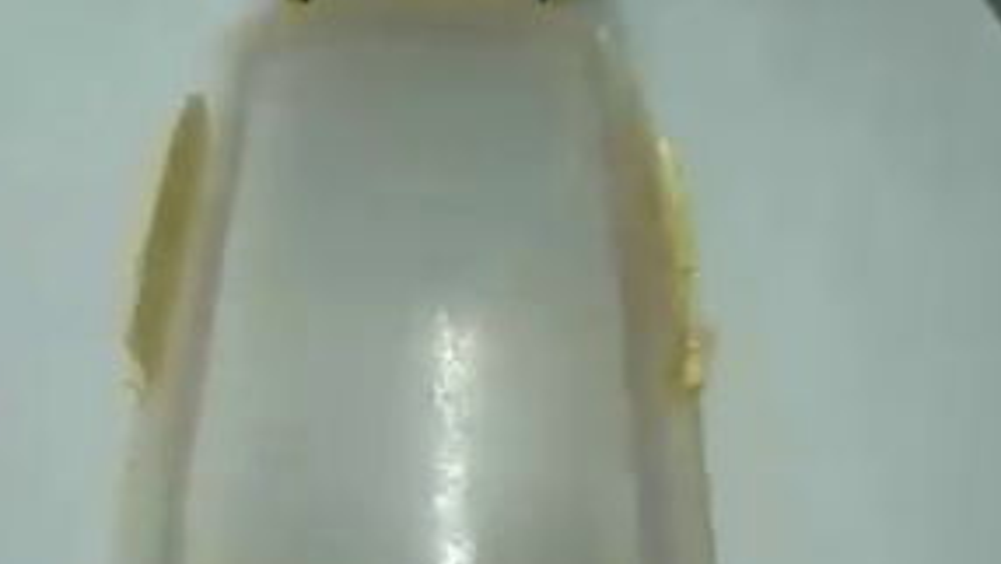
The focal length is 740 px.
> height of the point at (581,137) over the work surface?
0.0 cm
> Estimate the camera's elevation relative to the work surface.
13.6 cm
